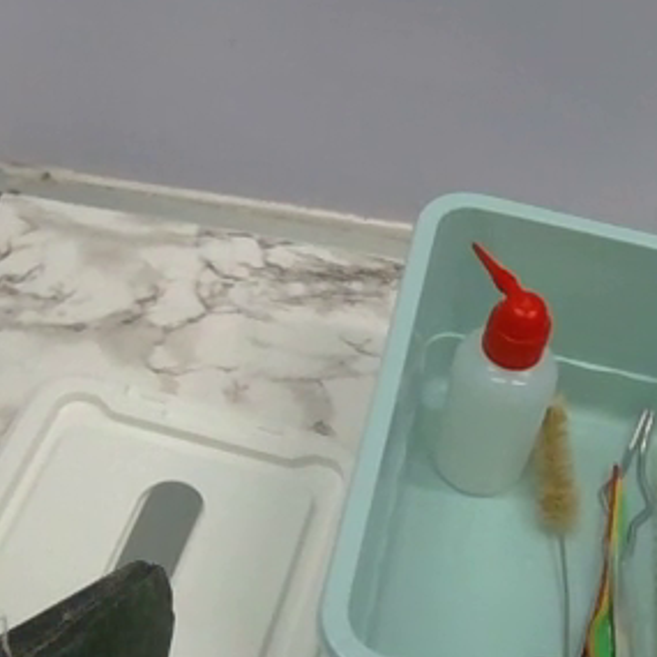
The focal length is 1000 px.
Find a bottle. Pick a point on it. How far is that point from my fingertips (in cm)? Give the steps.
Where the fingertips would meet: at (430, 583), depth ≈ 14.9 cm
Bottle: at (501, 369), depth ≈ 53.7 cm
Ahead = object depth - fingertip depth = 53.7 - 14.9 = 38.8 cm
Right of the fingertips ≈ 1.9 cm
Down from the fingertips ≈ -6.5 cm
Total distance = √(ahead² + right² + down²) = √(38.8² + 1.9² + (-6.5)²) = 39.4 cm
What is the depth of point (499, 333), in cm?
52.1
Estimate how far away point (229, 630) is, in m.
0.533
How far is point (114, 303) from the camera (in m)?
0.657
